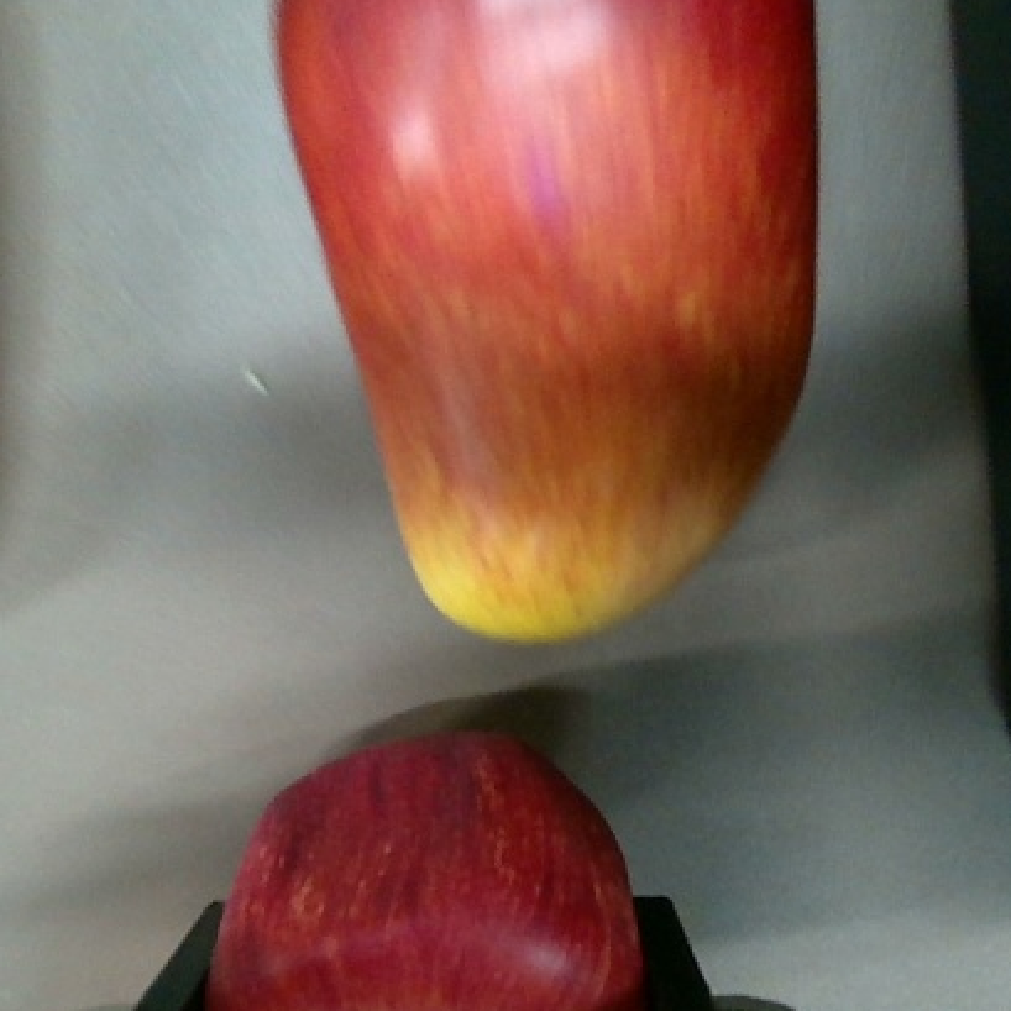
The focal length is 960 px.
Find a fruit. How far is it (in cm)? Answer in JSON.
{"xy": [562, 169], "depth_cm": 9.7}
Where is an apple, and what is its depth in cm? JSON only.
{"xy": [426, 997], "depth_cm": 12.5}
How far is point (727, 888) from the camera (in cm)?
19.5
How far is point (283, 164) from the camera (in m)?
0.15
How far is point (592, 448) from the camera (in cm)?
11.3
